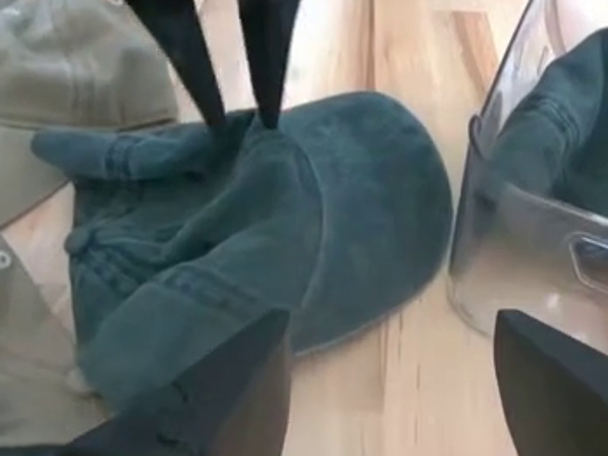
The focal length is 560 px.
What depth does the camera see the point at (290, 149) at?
27.2cm.
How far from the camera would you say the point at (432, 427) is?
24.0cm.
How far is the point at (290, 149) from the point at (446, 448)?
15.2cm.
